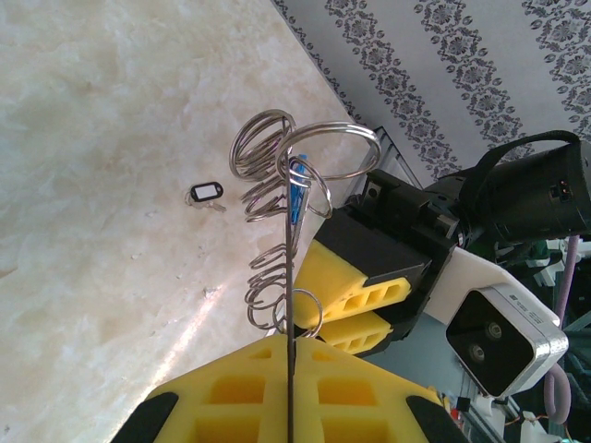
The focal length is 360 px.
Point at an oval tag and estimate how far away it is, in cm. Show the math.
Pixel: (205, 194)
Edges: (189, 195), (223, 189)
Size in pixels = √((223 − 189)² + (195 − 189)²) = 35 px
True size ≈ 4.7 cm
Distance from the camera = focal length × true size / size in pixels = 360 × 4.7 / 35 = 48.3 cm
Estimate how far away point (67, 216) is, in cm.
35.8
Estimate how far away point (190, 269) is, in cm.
43.4
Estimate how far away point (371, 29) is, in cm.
66.0
